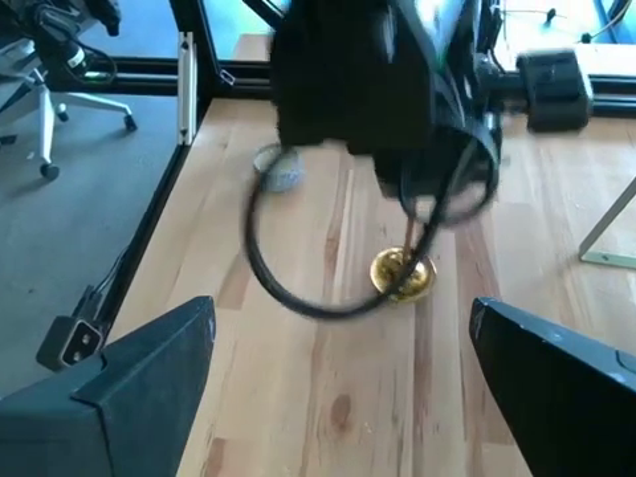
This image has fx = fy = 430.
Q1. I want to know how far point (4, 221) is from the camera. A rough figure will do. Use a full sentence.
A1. In camera coordinates, point (4, 221) has a depth of 165 centimetres.

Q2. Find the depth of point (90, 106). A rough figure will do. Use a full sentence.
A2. In camera coordinates, point (90, 106) has a depth of 199 centimetres.

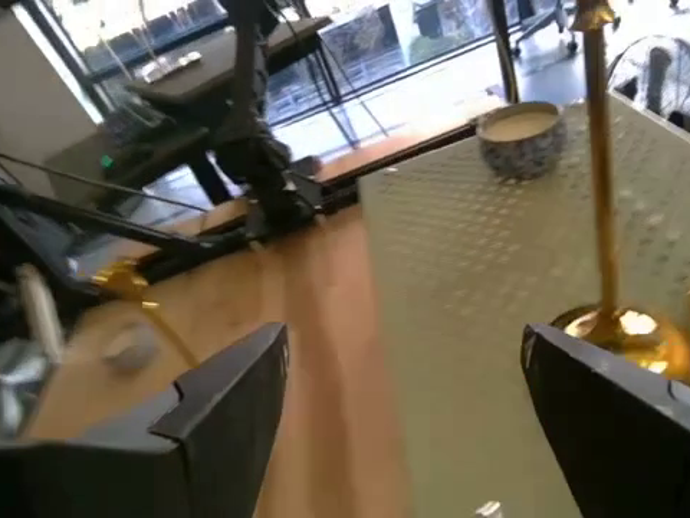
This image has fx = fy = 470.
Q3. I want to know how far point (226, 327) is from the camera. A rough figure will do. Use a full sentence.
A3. In camera coordinates, point (226, 327) has a depth of 59 centimetres.

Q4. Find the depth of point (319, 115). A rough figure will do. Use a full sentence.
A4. In camera coordinates, point (319, 115) has a depth of 359 centimetres.

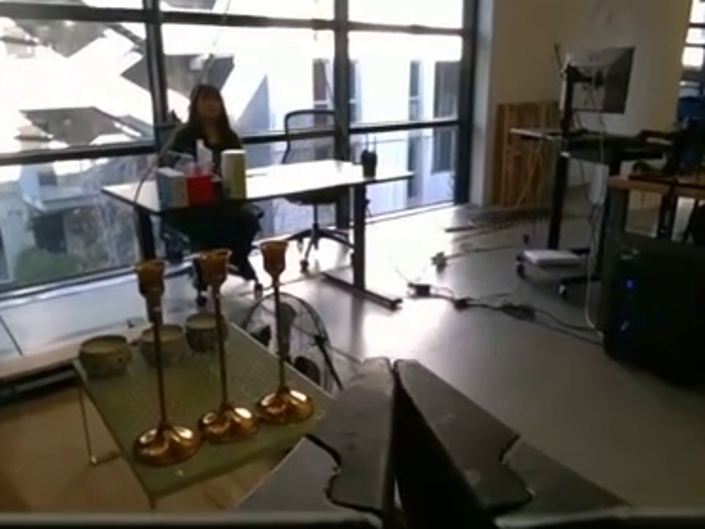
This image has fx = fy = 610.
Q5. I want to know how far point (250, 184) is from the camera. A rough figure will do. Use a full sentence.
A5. In camera coordinates, point (250, 184) has a depth of 322 centimetres.

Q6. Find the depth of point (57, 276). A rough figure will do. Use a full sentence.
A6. In camera coordinates, point (57, 276) has a depth of 382 centimetres.

